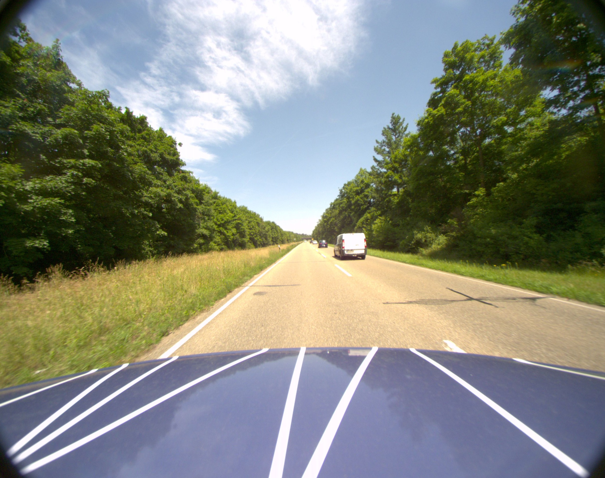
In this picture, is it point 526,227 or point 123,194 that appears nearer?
point 526,227

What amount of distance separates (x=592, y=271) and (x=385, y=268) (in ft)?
22.8

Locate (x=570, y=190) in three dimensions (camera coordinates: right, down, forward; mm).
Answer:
(12308, -2342, 9791)

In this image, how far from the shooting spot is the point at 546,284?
5779 mm

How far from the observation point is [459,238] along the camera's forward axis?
15.4 meters

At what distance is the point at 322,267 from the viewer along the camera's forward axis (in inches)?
490

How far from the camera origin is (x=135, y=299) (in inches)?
211

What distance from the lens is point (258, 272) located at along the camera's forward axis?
10626mm

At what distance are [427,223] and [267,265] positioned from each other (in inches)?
662

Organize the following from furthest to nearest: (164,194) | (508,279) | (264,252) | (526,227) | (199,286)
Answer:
(264,252) > (164,194) > (526,227) > (199,286) > (508,279)

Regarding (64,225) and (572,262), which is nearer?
(572,262)

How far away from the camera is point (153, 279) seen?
680 centimetres

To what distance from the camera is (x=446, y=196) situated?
20825 mm

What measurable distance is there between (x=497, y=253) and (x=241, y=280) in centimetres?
1359

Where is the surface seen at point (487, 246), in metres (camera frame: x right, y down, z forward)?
(10.58, 0.30, 12.20)

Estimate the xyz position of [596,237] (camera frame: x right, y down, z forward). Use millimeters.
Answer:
(10400, -137, 7537)

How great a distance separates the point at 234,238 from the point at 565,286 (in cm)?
5117

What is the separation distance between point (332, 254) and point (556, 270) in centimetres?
1620

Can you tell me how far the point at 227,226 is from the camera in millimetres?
43627

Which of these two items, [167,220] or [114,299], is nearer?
[114,299]

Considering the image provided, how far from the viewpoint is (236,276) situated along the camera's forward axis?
10.6 m

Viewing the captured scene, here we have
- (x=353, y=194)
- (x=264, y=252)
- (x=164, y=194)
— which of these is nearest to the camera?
(x=164, y=194)

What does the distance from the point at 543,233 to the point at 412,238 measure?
921 cm
